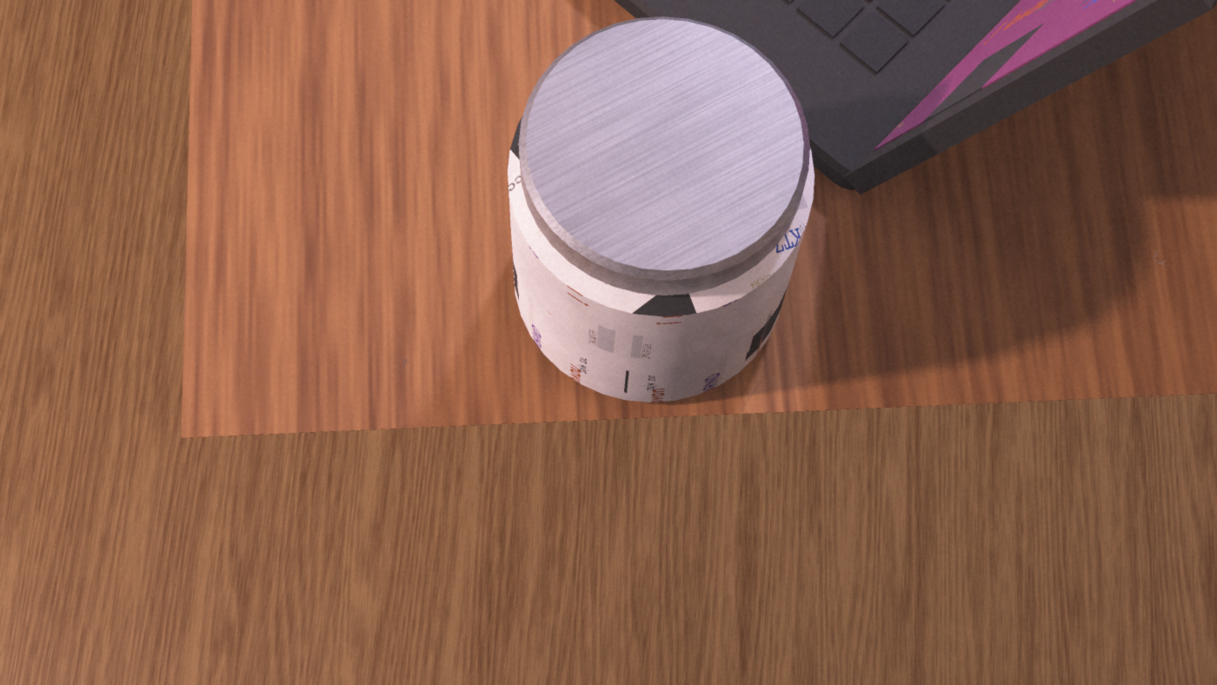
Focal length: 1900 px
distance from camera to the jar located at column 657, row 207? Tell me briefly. Somewhere near 510mm.
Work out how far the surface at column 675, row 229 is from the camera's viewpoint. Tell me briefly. It's about 508mm away.
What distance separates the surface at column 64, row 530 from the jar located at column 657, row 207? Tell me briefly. Approximately 1079mm.
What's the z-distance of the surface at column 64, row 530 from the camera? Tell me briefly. Looks like 1480mm.
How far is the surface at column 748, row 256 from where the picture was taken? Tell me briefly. Somewhere near 508mm.
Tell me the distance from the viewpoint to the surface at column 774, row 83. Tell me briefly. I'd estimate 524mm.
